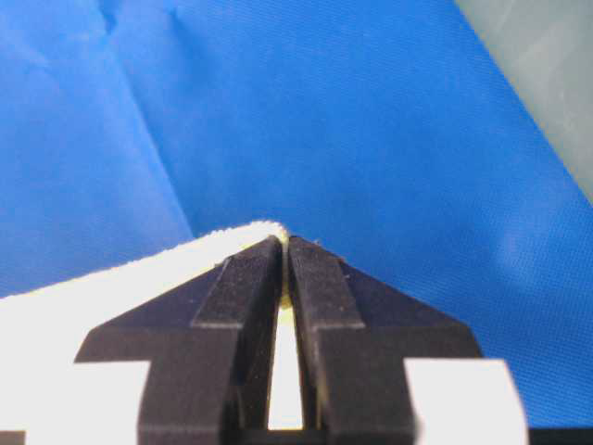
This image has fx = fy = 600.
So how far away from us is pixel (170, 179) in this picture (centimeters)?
Close to 24.2 cm.
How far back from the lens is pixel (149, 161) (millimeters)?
Pixel (149, 161) sits about 245 mm away.
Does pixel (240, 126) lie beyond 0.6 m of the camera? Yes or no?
No
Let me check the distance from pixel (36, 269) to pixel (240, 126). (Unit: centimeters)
My estimate is 9.8 cm.
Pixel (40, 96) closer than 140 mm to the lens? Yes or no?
No
